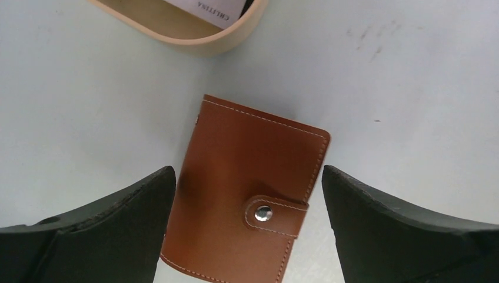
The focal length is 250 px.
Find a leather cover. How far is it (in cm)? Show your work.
Position in the image: (255, 153)
Edge pixels: (179, 178), (303, 217)
Apparent span = √((303 - 179)² + (217 - 178)²) = 130 px
Actual span ≈ 7.6 cm
Distance = focal length × actual span / apparent span = 250 × 7.6 / 130 = 14.6 cm
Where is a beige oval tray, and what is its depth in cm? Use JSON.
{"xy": [153, 16], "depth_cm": 15.0}
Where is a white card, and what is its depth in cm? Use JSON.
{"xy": [228, 14], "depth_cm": 14.1}
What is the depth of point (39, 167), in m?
0.17
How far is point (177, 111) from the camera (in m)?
0.16
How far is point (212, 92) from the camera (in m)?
0.16
